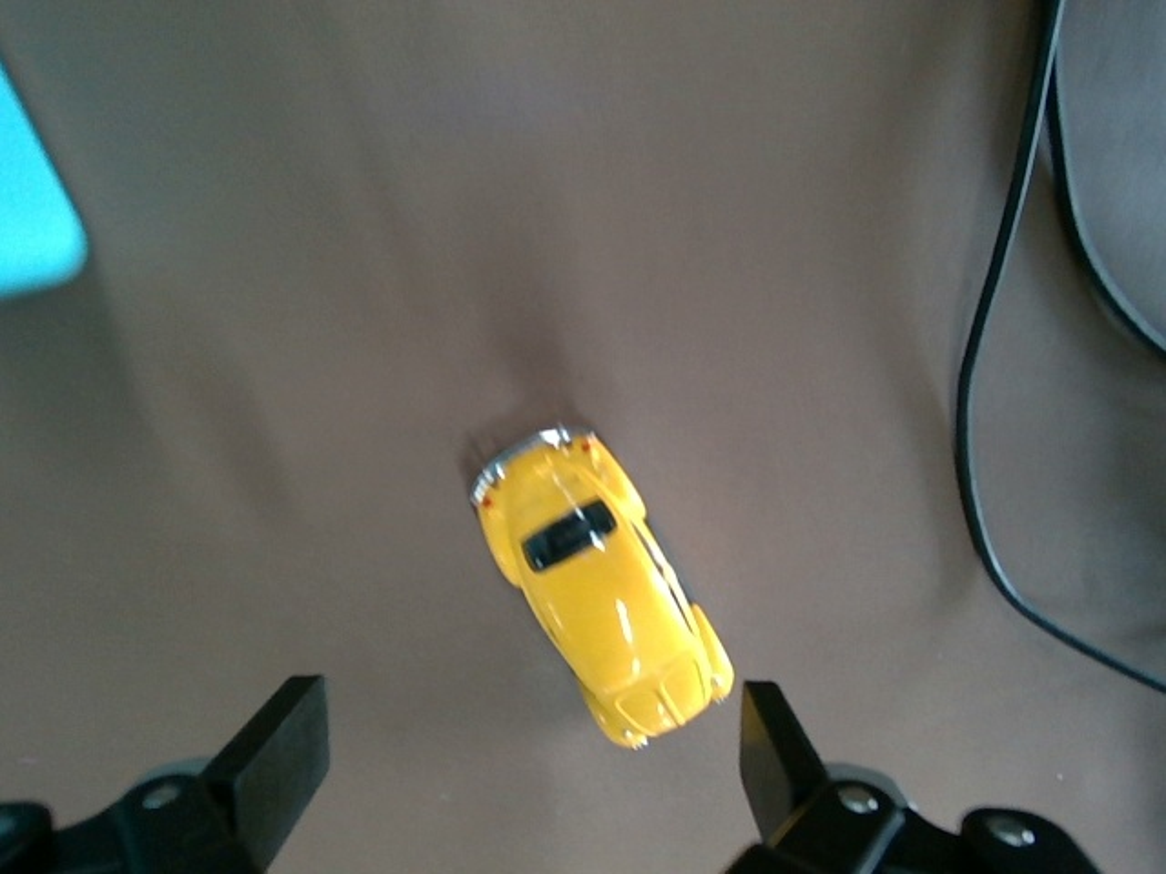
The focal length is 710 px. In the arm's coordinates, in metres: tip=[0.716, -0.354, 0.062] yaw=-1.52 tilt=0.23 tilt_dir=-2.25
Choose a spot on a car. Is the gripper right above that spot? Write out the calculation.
Car: pixel (602, 583)
Spot straight below the gripper: (524, 613)
Offset right in the picture ~ 0.022 m
Offset up in the picture ~ 0.011 m
Picture right, in the arm's axes = (cos(yaw), sin(yaw)) = (cos(-1.52), sin(-1.52)) = (0.051, -0.999)
Picture up, in the arm's axes = (-sin(yaw), cos(yaw)) = (0.999, 0.051)
Move = offset right * picture right + offset up * picture up = 0.022 * (0.051, -0.999) + 0.011 * (0.999, 0.051) = (0.012, -0.021) m
New position = tip + move = (0.716, -0.354) + (0.012, -0.021) = (0.728, -0.375) m
Length of the move = sqrt(0.012**2 + (-0.021)**2) = 0.024 m
Lined up (within 0.02 m)? 0.024 >= 0.02, so no
